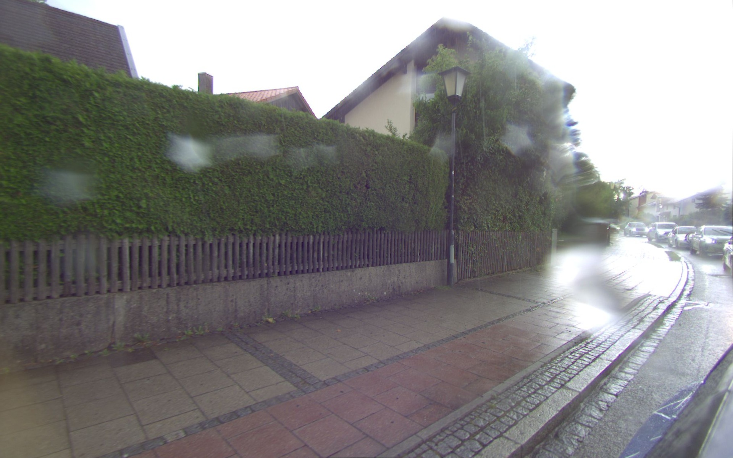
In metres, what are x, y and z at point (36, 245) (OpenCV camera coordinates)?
(-2.85, 0.17, 3.32)

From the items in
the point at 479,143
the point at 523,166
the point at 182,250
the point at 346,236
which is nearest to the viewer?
the point at 182,250

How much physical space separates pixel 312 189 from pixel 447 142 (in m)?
3.73

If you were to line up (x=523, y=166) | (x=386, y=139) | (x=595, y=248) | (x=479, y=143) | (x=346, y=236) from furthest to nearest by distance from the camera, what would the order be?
(x=595, y=248) → (x=523, y=166) → (x=479, y=143) → (x=386, y=139) → (x=346, y=236)

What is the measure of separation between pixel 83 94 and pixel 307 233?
2.85 metres

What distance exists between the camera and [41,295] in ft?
11.0

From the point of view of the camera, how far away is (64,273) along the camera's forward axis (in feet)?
11.4

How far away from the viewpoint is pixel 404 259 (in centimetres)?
667

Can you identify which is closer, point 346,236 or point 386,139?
point 346,236

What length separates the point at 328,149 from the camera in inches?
212

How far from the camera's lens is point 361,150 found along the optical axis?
583 centimetres

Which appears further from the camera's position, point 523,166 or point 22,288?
point 523,166

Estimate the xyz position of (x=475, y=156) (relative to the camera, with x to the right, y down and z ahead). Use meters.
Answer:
(2.41, -1.38, 7.98)

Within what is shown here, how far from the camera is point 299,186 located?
5063 mm

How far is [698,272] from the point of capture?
12.2m

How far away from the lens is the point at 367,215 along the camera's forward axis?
5.90 metres

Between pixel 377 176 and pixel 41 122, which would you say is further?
pixel 377 176

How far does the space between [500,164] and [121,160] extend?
774cm

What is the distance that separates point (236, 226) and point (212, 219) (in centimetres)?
30

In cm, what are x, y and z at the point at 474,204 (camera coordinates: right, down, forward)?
(245, -41, 821)

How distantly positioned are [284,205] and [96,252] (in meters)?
2.08

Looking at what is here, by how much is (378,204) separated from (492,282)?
356 centimetres

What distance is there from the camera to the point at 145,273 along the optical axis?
153 inches
